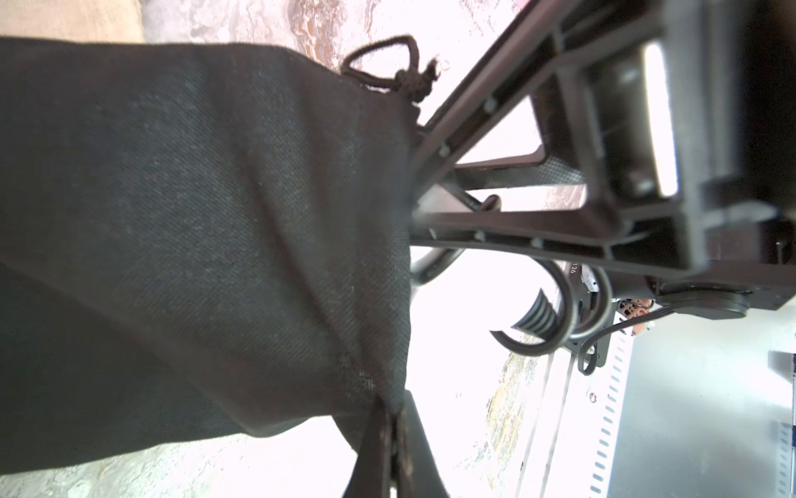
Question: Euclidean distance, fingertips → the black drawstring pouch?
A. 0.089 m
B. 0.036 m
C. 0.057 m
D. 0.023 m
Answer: A

